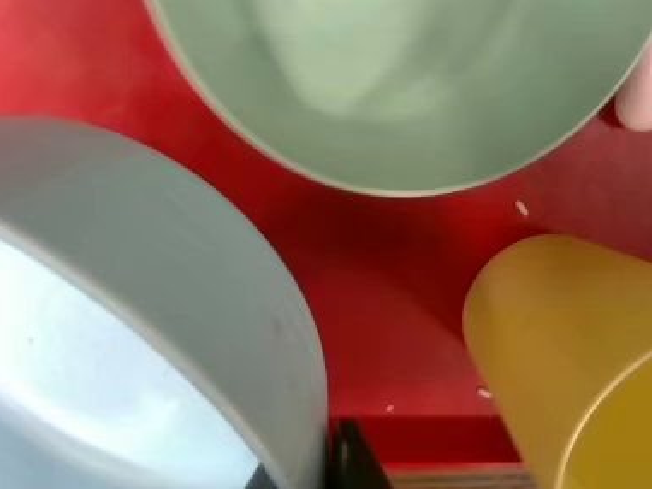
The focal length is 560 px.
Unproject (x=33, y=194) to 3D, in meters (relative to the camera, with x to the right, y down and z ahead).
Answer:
(-0.033, -0.006, 0.062)

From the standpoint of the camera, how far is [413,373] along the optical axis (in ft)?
0.69

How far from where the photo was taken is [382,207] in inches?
7.31

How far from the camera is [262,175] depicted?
6.94 inches

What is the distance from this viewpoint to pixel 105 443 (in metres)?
0.12

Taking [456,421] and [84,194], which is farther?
[456,421]

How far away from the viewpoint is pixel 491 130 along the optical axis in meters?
0.15

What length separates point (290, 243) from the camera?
186mm

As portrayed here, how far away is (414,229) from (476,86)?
0.05 meters

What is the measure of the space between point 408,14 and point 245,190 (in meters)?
0.07

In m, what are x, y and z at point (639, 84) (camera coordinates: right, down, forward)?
(0.100, -0.051, 0.176)

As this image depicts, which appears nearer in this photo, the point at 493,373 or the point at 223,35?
the point at 223,35

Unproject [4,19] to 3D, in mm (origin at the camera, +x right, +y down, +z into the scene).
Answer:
(-88, -62, 152)

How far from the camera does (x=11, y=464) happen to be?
11.7 centimetres

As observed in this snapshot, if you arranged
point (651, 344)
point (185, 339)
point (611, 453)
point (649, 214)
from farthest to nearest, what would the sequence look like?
point (649, 214), point (611, 453), point (651, 344), point (185, 339)

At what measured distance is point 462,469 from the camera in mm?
212

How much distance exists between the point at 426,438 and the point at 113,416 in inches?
5.22

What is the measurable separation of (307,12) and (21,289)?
107 millimetres

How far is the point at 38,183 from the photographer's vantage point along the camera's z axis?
0.07 m

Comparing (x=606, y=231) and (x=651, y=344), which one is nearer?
(x=651, y=344)

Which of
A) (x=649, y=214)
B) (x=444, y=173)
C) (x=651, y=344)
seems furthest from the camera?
(x=649, y=214)

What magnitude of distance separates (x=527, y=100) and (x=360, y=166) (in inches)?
2.07

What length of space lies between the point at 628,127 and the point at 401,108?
7.8cm
